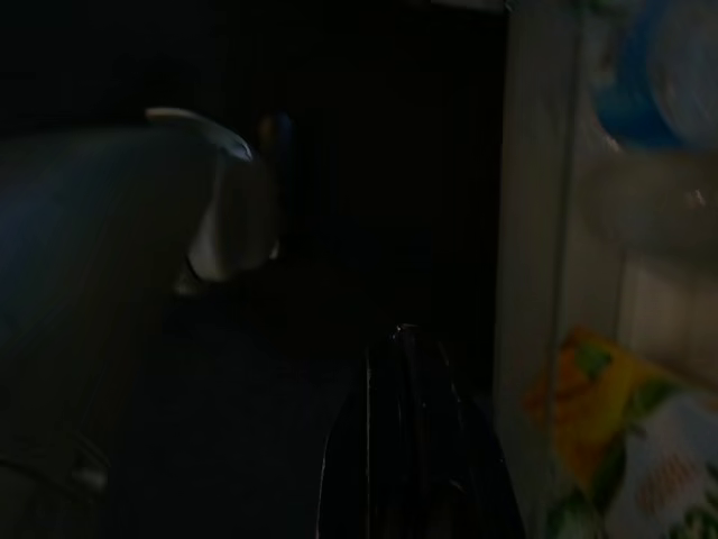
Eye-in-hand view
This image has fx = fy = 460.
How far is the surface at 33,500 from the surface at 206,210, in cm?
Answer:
The distance is about 16.1 cm.
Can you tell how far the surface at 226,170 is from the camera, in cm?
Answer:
25.8 cm from the camera.
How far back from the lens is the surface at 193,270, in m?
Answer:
It's about 0.278 m away.
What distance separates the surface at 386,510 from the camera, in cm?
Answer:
I'd say 6.3 cm.
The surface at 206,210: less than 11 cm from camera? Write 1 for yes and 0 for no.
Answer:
0
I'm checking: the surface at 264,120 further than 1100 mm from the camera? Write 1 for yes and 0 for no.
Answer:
0
